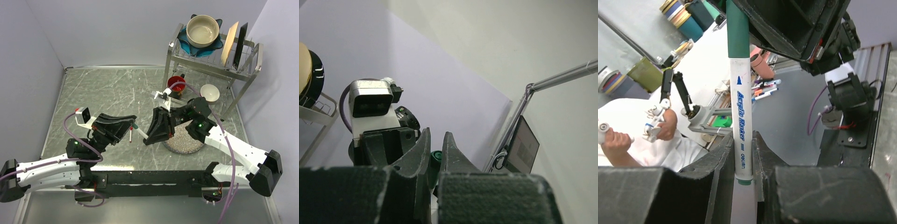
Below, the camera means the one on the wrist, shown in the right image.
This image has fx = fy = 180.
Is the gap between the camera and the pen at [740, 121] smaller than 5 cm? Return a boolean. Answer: false
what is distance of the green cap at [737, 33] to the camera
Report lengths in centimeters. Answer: approximately 9.1 cm
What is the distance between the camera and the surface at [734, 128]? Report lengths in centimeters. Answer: approximately 11.7 cm
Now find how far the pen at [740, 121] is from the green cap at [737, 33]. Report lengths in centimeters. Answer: approximately 5.0 cm
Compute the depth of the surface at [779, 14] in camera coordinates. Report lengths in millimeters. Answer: approximately 118 mm
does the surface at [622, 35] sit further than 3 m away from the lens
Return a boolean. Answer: false
